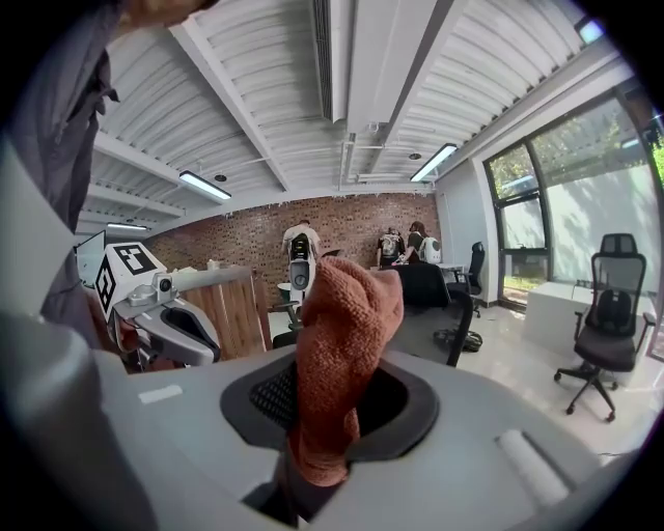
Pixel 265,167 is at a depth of 2532 mm.
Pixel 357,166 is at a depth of 2832 mm.
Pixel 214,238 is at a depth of 3286 mm.
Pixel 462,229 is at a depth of 2552 mm.
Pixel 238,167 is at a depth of 2323 mm.
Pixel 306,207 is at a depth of 3231 mm.
